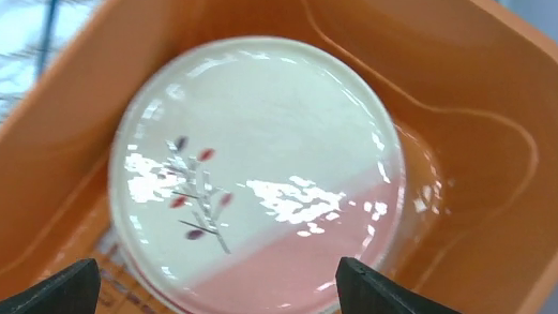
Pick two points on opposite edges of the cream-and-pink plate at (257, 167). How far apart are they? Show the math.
True size ≈ 21.0 cm
Opposite edges: (109, 184), (404, 184)
Size in the image = 404 - 109 = 295 px
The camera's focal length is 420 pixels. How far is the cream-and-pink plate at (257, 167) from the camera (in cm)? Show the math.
Depth = focal length × true size / size in the image = 420 × 21.0 / 295 = 29.9 cm
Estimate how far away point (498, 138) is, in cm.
27.5
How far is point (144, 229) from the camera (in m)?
0.304
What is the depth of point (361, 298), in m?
0.121
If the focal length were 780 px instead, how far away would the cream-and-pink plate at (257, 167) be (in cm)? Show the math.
Depth = focal length × true size / size in the image = 780 × 21.0 / 295 = 55.5 cm
